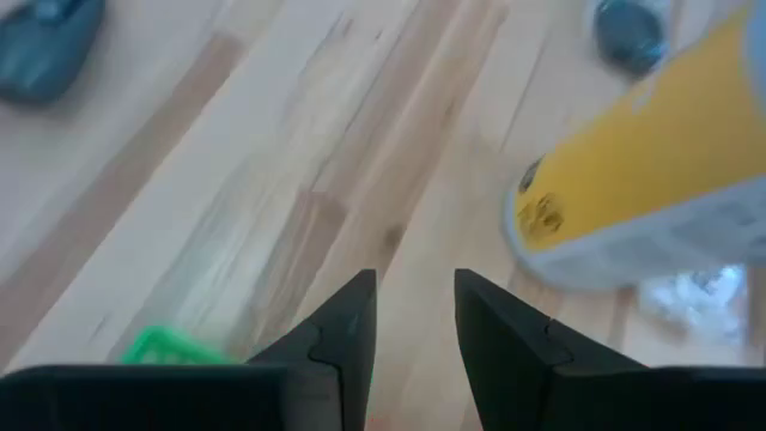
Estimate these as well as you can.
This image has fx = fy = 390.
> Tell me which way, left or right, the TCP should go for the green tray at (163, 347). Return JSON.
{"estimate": "left"}
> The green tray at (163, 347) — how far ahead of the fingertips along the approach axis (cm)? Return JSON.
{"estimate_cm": 6.4}
